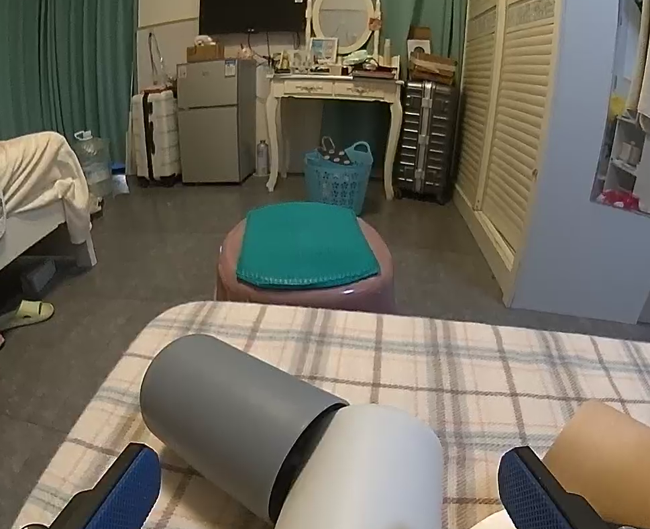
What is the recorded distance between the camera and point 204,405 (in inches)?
7.10

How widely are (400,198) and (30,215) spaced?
1951 millimetres

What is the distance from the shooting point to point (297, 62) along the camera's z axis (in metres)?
2.37

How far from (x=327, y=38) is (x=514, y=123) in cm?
142.1

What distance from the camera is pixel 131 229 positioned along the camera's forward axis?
6.445ft

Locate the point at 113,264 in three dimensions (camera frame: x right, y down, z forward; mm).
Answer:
(-902, -29, 1607)

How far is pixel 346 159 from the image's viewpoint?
6.627ft

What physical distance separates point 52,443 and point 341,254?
32.67 inches

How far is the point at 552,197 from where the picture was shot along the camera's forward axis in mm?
1176

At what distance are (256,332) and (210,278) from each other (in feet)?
4.00

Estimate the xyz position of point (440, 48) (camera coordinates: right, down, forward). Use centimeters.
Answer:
(72.2, -142.0, 234.2)

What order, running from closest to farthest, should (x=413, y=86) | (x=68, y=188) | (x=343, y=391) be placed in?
(x=343, y=391)
(x=68, y=188)
(x=413, y=86)

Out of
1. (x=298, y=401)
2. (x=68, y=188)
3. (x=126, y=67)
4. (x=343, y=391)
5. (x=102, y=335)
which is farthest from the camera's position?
(x=126, y=67)

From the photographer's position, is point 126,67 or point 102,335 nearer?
point 102,335

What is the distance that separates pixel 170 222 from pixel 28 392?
125.3 cm

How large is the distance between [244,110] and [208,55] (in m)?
0.44

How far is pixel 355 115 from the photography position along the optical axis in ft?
8.08

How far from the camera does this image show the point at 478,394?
0.27 meters

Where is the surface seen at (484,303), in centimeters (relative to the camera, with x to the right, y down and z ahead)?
(56.9, 12.7, 139.5)

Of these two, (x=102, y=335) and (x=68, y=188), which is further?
(x=68, y=188)

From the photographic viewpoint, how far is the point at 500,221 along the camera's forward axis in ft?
5.32

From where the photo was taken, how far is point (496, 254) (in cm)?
157.2

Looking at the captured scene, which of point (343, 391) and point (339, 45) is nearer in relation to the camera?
point (343, 391)
